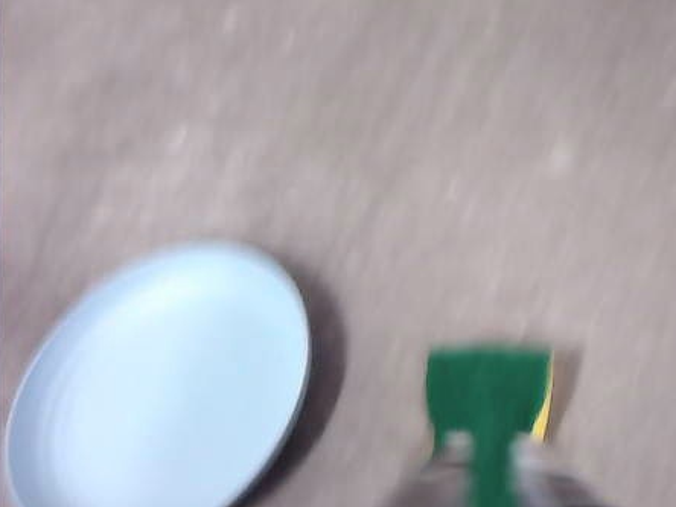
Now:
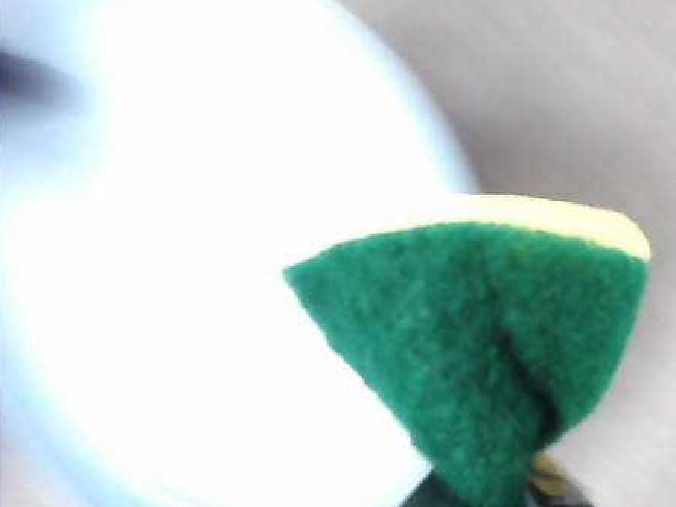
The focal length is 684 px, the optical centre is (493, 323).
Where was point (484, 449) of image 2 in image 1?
moved
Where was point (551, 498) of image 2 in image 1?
on the gripper
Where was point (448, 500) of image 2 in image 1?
on the gripper
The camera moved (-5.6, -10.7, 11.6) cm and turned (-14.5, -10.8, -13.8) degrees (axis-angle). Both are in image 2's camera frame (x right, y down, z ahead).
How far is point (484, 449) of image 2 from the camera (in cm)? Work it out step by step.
Match in image 1: it moved, so can't triangulate
Estimated depth ≈ 10.2 cm
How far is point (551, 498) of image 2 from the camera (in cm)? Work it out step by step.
Match in image 1: it moves with the camera, so can't triangulate
Estimated depth ≈ 10.4 cm
